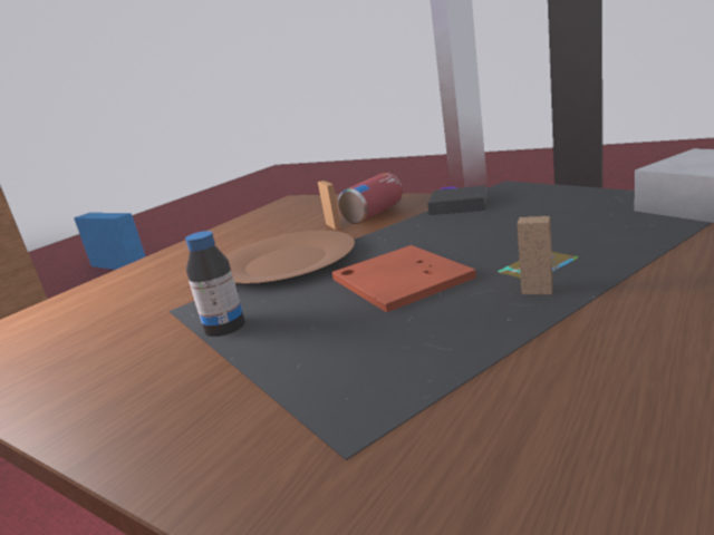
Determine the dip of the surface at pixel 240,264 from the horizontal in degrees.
about 18 degrees
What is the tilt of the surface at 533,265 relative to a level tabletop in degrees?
about 90 degrees
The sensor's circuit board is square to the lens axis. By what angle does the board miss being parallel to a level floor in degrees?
about 70 degrees
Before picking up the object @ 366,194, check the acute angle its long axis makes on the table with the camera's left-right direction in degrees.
about 52 degrees
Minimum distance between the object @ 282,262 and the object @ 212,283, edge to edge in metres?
about 0.072 meters
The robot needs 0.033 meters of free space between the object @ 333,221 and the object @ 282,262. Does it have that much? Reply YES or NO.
YES
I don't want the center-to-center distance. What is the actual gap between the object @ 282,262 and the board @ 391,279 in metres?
about 0.019 meters
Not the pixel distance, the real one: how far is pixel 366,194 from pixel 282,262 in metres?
about 0.217 meters
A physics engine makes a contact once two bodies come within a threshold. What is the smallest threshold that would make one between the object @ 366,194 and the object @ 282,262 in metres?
about 0.078 meters
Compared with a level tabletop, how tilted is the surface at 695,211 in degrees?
about 90 degrees
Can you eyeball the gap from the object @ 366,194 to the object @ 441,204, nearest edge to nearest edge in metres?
about 0.060 meters
